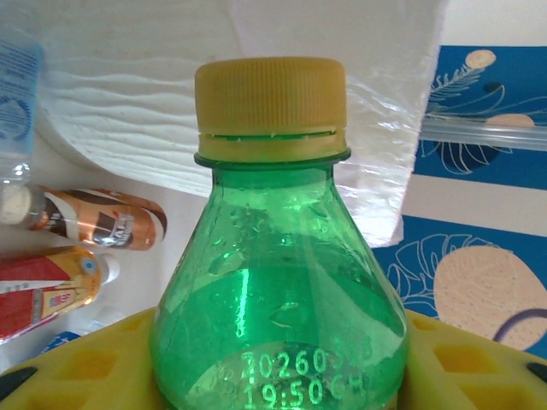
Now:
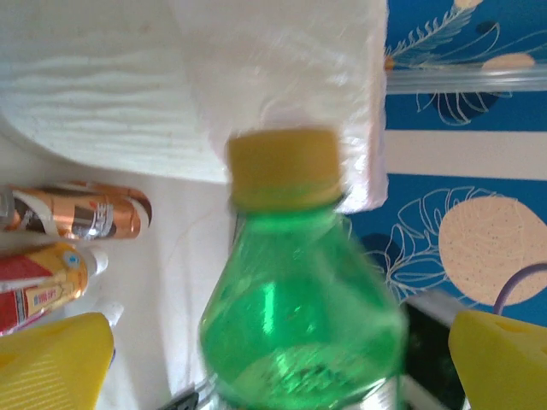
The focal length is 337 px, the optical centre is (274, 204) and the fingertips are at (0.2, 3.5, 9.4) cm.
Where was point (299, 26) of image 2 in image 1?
[362, 76]
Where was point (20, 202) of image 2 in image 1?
[51, 203]
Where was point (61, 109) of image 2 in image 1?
[109, 121]
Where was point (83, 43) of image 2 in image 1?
[148, 66]
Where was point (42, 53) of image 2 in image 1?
[104, 68]
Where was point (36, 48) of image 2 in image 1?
[99, 63]
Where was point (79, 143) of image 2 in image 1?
[117, 153]
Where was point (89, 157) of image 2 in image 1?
[122, 167]
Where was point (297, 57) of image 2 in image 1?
[354, 100]
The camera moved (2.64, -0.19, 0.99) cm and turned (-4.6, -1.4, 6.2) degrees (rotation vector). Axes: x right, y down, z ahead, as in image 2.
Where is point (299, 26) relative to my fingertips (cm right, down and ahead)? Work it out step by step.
In image 1: (362, 76)
Lens distortion: small
Without the rotation = (362, 76) rotated by (4.6, 1.4, -6.2) degrees = (358, 33)
Shift in x = 358 − 299 = 59 px
Pixels from centre = 358 − 274 = 84 px
Depth = (focal length × move right − pixels from centre × move ahead) / shift = (337 × 2.64 − 84 × 0.99) / 59 = (889.68 − 83.16) / 59 = 806.52 / 59 = 13.7 cm
Right of the camera = (x − centre x) × depth / focal length = (299 − 274) × 13.7 / 337 = 1.0 cm
Down from the camera = (y − centre y) × depth / focal length = (26 − 204) × 13.7 / 337 = -7.2 cm
Offset = (right, down, depth) − fingertips = (1.0, -7.2, 13.7) − (0.2, 3.5, 9.4) = (0.8, -10.7, 4.3) cm
Between the fingers? no
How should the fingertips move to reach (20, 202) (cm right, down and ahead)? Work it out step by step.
In image 1: (51, 203)
Lens distortion: small
Without the rotation = (51, 203) rotated by (4.6, 1.4, -6.2) degrees = (62, 199)
Shift in x = 62 − 20 = 42 px
Pixels from centre = 62 − 274 = -212 px
Depth = (focal length × move right − pixels from centre × move ahead) / shift = (337 × 2.64 − (-212) × 0.99) / 42 = (889.68 − (-209.88)) / 42 = 1099.56 / 42 = 26.2 cm
Right of the camera ≈ -19.9 cm
Down from the camera ≈ -0.2 cm
Offset = (right, down, depth) − fingertips = (-19.9, -0.2, 26.2) − (0.2, 3.5, 9.4) = (-20.1, -3.7, 16.8) cm
Between the fingers? no
